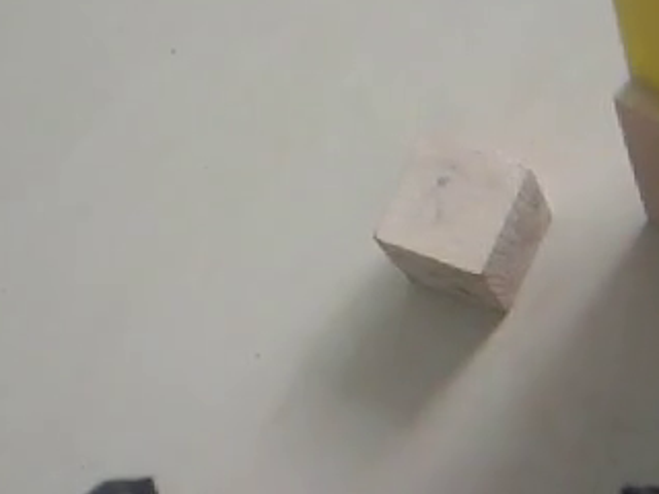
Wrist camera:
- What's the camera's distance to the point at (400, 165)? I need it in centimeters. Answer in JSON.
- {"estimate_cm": 37.9}
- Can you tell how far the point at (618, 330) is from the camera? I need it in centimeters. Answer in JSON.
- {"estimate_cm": 32.1}
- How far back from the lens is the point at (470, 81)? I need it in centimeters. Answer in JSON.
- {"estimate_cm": 38.2}
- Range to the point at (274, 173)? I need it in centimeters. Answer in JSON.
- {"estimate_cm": 40.0}
